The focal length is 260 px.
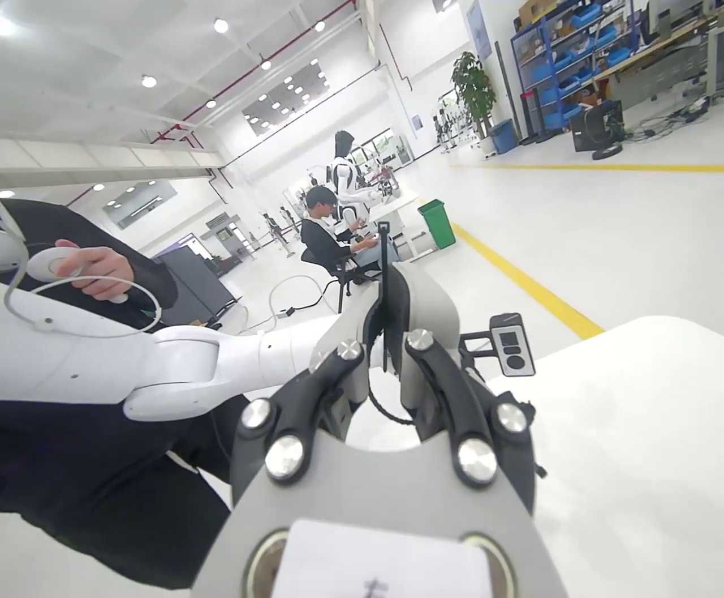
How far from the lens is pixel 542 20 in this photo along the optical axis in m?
3.494

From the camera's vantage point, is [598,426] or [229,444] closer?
[598,426]

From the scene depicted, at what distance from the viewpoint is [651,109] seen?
2969mm

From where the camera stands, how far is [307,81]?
5615mm

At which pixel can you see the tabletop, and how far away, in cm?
[622, 408], 35.7 cm

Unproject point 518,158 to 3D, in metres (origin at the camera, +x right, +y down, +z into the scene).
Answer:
(2.142, -1.913, 3.979)

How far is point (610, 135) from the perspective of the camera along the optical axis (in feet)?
9.052

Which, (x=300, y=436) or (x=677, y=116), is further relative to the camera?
(x=677, y=116)

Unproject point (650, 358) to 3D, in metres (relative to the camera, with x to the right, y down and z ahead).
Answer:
(0.415, 0.123, 0.392)

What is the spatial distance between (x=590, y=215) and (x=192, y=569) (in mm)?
2708

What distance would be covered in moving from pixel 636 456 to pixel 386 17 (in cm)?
758.1

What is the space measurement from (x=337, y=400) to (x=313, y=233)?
2.162 m

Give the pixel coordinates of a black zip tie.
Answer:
[384, 249]

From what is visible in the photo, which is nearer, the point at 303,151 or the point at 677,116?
the point at 677,116

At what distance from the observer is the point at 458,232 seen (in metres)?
2.854

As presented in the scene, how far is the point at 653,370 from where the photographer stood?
1.237ft

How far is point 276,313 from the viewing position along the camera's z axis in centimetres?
352.4

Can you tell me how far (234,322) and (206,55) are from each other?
4.393 metres

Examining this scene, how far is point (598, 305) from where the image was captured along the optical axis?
128.8cm
